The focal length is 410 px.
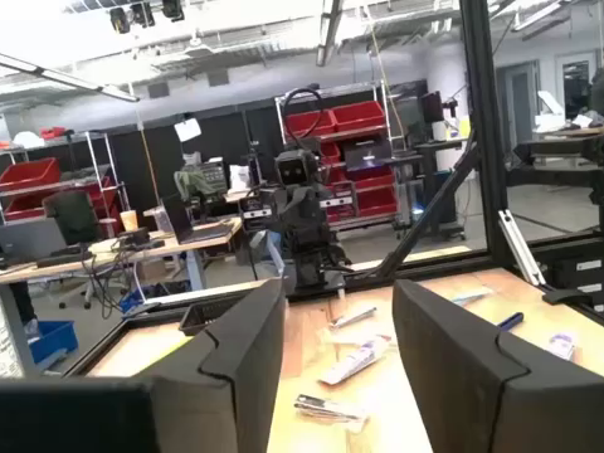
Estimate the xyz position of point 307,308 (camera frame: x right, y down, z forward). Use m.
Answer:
(0.010, 0.147, 0.725)

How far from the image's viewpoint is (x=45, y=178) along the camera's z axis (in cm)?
382.9

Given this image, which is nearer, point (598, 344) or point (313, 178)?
point (598, 344)

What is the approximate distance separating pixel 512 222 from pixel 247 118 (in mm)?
3824

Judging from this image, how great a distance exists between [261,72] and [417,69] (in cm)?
180.1

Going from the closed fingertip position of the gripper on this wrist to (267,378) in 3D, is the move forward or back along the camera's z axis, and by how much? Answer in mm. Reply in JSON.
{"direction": "back", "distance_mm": 26}

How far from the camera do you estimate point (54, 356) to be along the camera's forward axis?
2.769 meters

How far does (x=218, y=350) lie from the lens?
0.223ft

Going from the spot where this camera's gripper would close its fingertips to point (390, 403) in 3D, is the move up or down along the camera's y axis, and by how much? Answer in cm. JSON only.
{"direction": "down", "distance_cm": 16.6}

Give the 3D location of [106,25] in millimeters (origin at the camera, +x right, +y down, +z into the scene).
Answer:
(-1910, -1961, 3976)

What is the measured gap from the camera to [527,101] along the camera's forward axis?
174.29 inches

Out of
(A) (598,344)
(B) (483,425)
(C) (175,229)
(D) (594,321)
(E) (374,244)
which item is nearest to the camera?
(B) (483,425)

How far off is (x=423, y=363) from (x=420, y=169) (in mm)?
4260

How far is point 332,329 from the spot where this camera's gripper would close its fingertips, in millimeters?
536

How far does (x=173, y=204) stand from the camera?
7.037 ft

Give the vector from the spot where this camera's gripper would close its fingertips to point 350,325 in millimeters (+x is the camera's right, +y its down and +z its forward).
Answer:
(64, 133, 521)

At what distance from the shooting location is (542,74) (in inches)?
172.67

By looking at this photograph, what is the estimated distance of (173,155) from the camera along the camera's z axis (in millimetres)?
4192

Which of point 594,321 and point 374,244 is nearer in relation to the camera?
point 594,321

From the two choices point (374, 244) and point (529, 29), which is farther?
point (529, 29)

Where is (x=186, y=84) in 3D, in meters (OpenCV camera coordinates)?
(-1.348, -1.660, 4.788)

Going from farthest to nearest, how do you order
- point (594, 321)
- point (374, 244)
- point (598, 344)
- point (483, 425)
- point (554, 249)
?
point (374, 244), point (554, 249), point (594, 321), point (598, 344), point (483, 425)

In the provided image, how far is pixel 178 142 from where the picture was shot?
4.190 metres

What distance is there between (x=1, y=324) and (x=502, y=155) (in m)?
0.742

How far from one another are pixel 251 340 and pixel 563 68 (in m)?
5.395

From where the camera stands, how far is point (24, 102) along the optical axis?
4667 mm

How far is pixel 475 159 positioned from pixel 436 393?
0.717 m
